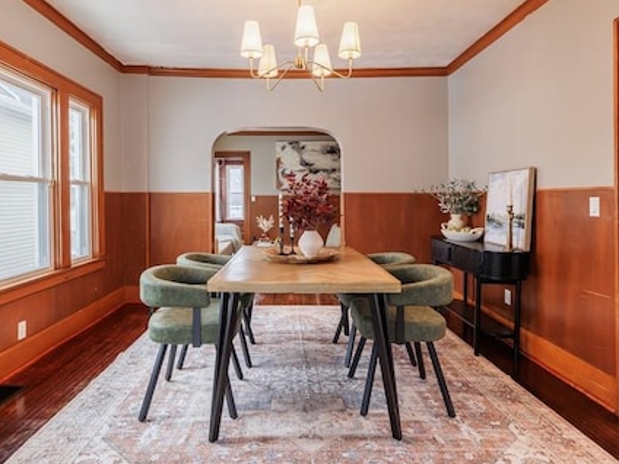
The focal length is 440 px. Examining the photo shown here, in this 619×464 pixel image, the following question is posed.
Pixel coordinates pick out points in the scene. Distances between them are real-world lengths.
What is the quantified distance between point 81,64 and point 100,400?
2970mm

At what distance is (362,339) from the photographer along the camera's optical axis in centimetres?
273

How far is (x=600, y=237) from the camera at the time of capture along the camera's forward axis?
2703 millimetres

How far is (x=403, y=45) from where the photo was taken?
4231mm

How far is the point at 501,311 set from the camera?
395 cm

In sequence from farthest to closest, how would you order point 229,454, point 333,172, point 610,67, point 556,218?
point 333,172 → point 556,218 → point 610,67 → point 229,454

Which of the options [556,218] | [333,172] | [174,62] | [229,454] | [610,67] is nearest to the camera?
[229,454]

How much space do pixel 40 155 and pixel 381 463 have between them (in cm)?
331

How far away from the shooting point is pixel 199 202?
5.07 metres

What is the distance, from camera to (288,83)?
16.4 ft

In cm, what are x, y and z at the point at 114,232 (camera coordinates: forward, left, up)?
(476, 216, 0)

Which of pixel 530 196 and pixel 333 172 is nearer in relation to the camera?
pixel 530 196

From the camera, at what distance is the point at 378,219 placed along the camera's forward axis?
5.22m

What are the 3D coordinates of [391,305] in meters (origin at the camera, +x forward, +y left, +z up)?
(2.42, -0.44, -0.39)

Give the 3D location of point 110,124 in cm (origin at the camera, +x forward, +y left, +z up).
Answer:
(458, 217, 117)

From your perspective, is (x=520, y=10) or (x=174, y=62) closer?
(x=520, y=10)

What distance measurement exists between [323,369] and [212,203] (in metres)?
2.73

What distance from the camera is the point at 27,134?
128 inches

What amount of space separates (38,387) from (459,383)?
2679mm

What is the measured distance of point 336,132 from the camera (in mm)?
5114

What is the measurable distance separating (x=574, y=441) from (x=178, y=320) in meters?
2.08

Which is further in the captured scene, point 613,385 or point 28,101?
point 28,101

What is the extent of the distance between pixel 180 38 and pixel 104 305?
277 centimetres
